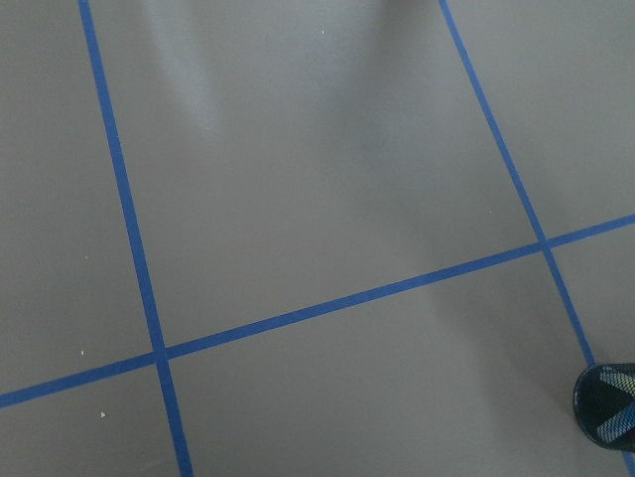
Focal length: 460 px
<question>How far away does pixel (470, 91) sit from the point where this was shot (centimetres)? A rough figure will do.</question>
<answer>53 cm.</answer>
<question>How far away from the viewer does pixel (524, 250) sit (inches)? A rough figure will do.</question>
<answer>19 in.</answer>
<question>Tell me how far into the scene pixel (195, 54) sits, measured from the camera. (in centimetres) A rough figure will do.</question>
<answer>48 cm.</answer>
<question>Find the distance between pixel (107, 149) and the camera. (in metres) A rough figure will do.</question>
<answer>0.43 m.</answer>
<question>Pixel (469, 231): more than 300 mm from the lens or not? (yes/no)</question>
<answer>Yes.</answer>
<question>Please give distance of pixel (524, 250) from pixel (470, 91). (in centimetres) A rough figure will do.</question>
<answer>19 cm.</answer>
